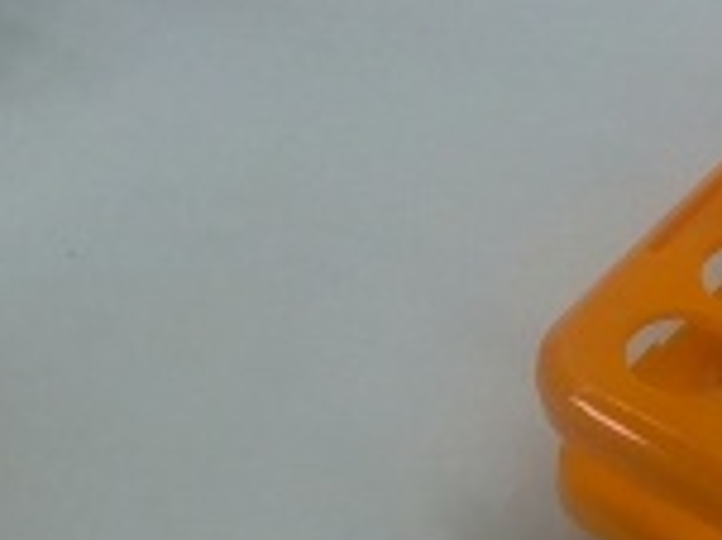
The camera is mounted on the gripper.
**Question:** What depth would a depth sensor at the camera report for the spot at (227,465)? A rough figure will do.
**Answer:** 223 millimetres

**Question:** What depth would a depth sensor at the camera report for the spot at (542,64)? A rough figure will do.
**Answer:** 321 millimetres

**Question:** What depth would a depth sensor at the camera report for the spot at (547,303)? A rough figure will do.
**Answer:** 244 millimetres

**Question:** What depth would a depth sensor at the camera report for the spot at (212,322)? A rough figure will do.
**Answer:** 258 millimetres

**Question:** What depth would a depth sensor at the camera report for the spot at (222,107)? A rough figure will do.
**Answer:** 331 millimetres

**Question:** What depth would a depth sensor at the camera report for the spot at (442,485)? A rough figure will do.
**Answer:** 210 millimetres

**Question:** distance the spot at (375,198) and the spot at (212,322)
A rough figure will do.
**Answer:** 58 millimetres

